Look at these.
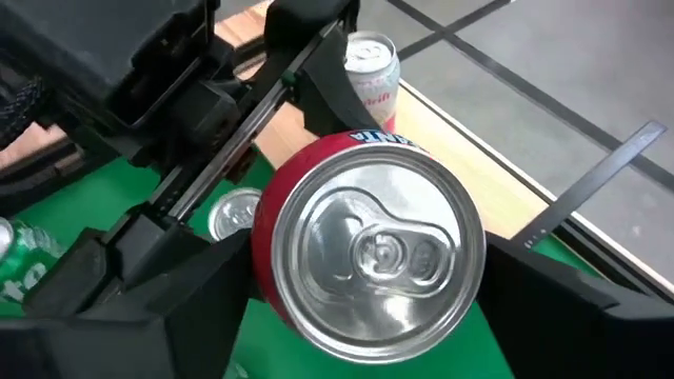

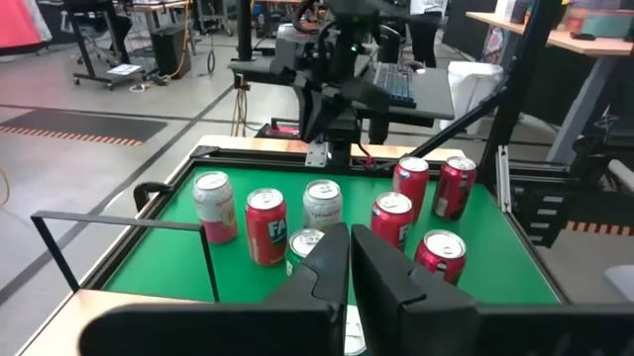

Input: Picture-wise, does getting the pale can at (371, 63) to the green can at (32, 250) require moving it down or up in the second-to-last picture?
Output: down
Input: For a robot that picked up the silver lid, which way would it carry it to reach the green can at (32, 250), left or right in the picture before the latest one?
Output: left
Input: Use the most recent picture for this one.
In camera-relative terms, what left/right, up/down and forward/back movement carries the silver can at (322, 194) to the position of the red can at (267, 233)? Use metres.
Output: left 0.085 / down 0.061 / back 0.020
